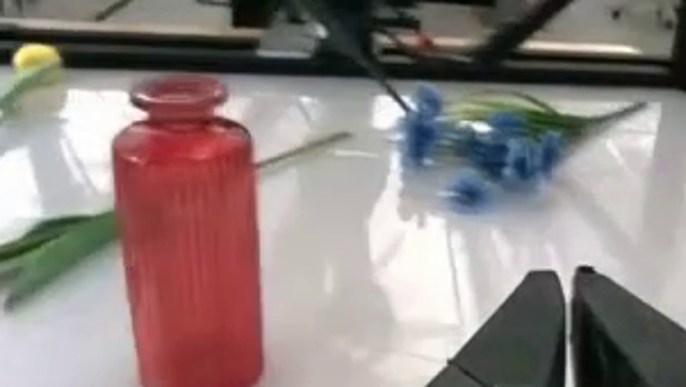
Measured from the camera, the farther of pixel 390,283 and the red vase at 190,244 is pixel 390,283.
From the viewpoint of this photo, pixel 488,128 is 54.8 cm away.
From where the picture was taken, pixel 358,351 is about 36.3 cm away.
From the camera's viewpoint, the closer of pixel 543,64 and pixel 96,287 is pixel 96,287.
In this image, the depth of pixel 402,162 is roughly 56.0 cm.
